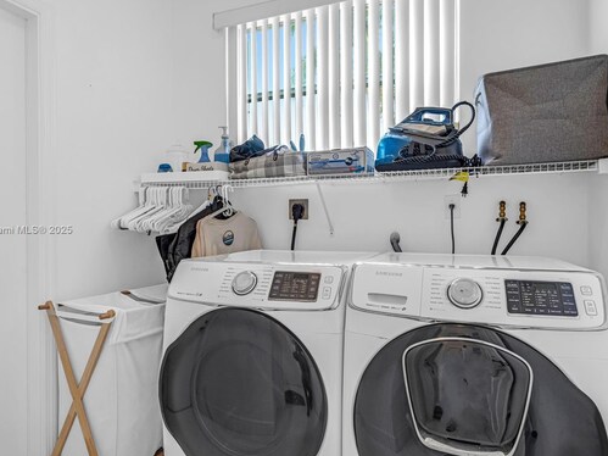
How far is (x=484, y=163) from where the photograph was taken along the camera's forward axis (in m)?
1.47

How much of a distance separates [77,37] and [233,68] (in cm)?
83

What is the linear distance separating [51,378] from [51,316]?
0.30 meters

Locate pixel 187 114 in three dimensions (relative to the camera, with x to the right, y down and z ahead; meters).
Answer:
(-0.74, -0.72, 2.43)

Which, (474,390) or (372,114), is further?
(372,114)

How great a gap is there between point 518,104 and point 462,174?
12.2 inches

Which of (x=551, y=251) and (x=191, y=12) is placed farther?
(x=191, y=12)

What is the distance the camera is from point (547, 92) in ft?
4.41

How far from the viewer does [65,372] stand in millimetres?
1650

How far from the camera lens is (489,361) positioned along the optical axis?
998 mm

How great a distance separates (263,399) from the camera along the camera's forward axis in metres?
1.26

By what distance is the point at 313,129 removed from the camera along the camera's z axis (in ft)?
7.07

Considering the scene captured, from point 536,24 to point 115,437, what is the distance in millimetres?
2536

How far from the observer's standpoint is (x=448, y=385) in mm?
1027

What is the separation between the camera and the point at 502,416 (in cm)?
99

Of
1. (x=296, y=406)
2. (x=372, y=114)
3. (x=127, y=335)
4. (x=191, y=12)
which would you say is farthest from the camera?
(x=191, y=12)

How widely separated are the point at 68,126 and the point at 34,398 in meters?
1.25

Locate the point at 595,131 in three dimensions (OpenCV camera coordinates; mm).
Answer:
(993, -330, 1301)

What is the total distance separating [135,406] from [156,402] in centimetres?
12

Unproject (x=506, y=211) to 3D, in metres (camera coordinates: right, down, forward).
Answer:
(0.92, -0.07, 1.73)

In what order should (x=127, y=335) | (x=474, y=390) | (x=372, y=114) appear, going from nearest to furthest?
1. (x=474, y=390)
2. (x=127, y=335)
3. (x=372, y=114)

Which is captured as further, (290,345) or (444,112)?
(444,112)

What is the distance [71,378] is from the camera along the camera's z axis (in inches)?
64.1
